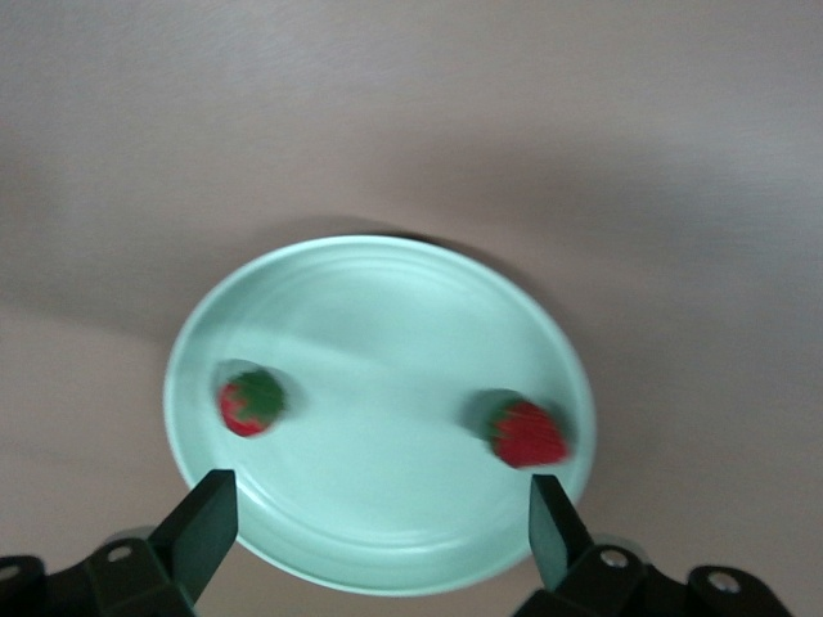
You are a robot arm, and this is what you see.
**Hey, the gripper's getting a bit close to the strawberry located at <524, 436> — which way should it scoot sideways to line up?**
Right

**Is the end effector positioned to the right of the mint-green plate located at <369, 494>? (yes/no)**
Yes

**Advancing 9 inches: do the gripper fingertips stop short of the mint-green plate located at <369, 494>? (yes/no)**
No

